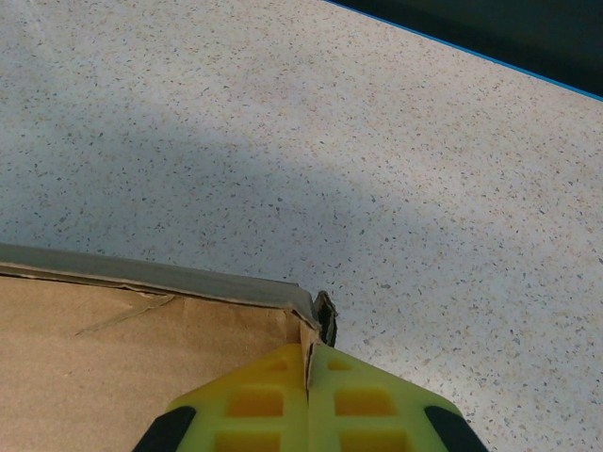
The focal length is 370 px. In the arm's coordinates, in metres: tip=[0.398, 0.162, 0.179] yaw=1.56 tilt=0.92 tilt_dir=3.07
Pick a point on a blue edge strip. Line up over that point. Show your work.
Blue edge strip: pixel (474, 53)
Where the gripper would land: (289, 394)
Error right in the image ≈ 0.196 m
Error up in the image ≈ 0.336 m
Image right, in the arm's axes = (cos(yaw), sin(yaw)) = (cos(1.56), sin(1.56)) = (0.011, 1.000)
Image up, in the arm's axes = (-sin(yaw), cos(yaw)) = (-1.000, 0.011)
Move = error right * image right + error up * image up = 0.196 * (0.011, 1.000) + 0.336 * (-1.000, 0.011) = (-0.334, 0.200) m
New position = tip + move = (0.398, 0.162) + (-0.334, 0.200) = (0.064, 0.362) m
Length of the move = sqrt((-0.334)^2 + 0.200^2) = 0.389 m
Lined up before the move (within 0.02 m)? 0.389 >= 0.02, so no
